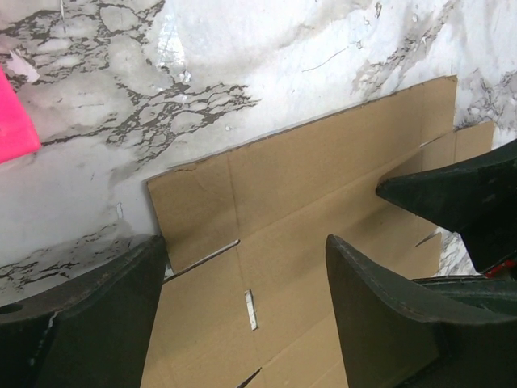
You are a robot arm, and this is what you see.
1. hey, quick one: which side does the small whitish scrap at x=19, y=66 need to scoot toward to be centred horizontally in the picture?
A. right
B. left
A. right
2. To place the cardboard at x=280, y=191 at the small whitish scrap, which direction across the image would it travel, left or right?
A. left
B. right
A. left
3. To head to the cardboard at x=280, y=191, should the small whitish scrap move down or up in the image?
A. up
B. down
B. down
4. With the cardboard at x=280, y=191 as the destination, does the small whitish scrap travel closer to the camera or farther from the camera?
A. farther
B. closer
A. farther
